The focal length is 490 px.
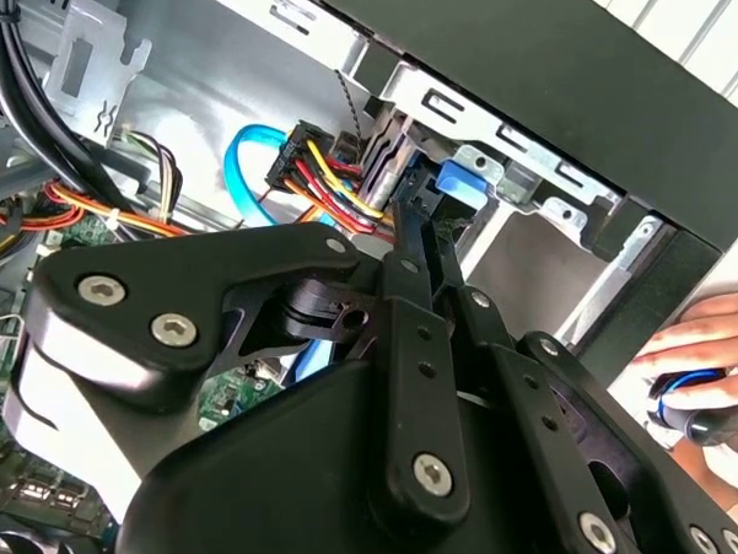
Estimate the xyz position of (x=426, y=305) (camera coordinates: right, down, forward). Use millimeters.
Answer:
(13, 7, 113)

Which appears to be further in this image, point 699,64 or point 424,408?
point 699,64

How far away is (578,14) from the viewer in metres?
0.125

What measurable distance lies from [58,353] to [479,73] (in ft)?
0.382

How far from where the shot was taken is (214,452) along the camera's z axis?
0.061m

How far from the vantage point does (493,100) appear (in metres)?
0.133

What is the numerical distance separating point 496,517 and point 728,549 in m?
0.040

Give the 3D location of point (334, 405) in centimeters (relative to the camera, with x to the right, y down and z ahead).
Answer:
(-0.5, 2.0, 7.7)

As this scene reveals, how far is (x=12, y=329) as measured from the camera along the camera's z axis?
30.8cm

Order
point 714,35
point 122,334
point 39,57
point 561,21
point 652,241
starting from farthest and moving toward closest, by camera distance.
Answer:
point 714,35 > point 39,57 > point 652,241 > point 561,21 > point 122,334

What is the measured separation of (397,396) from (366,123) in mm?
249

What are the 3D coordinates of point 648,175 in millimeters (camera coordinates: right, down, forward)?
(84, -31, 143)

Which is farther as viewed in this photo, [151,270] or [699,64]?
[699,64]

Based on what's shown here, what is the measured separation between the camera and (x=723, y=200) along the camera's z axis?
0.483 ft

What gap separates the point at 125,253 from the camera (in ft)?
0.264

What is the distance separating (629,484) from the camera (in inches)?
3.53

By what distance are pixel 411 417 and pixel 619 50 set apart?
117 millimetres

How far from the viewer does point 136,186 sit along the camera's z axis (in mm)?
303

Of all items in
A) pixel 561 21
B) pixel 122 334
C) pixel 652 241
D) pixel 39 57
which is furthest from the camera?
pixel 39 57

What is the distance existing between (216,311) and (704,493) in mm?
92

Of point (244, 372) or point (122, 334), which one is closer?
point (122, 334)

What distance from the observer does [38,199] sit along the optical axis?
282 millimetres

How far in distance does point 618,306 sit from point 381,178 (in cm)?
9.2
